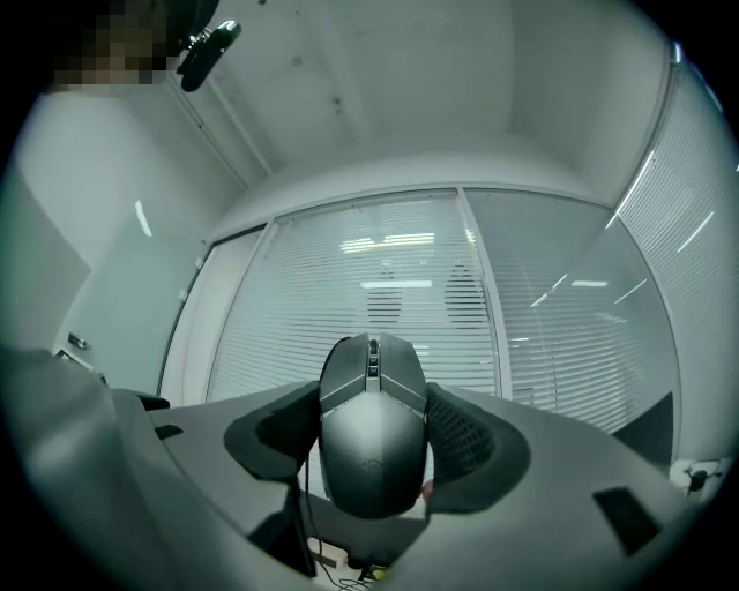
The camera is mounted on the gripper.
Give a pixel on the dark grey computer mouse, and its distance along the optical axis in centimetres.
(371, 425), 9 cm
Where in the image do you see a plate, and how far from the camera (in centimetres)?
Not found
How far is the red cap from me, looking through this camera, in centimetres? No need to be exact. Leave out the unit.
Not in frame
